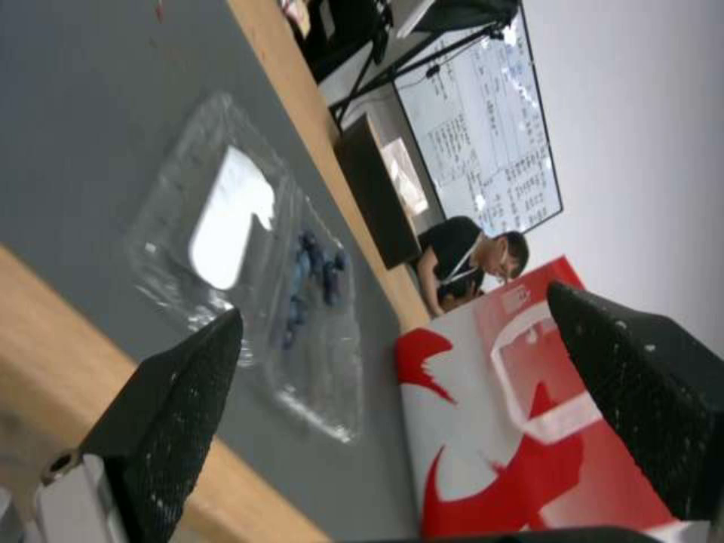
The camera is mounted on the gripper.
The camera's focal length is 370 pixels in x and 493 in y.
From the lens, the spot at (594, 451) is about 0.40 m away.
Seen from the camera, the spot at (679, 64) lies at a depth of 2.34 m.
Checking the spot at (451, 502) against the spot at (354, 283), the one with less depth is the spot at (451, 502).
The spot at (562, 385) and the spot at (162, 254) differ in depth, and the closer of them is the spot at (162, 254).
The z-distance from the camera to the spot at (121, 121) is 0.24 m.
